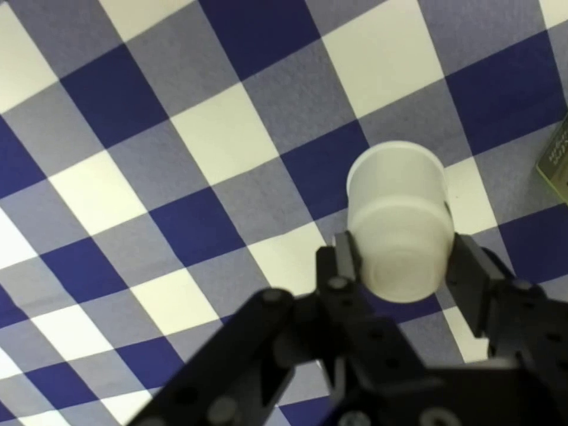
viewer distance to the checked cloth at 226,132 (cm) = 22.9
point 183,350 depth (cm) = 30.5
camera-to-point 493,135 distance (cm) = 20.0
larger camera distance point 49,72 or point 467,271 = point 49,72
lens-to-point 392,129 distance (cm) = 21.0
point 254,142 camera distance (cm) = 22.8
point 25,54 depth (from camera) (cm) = 23.4
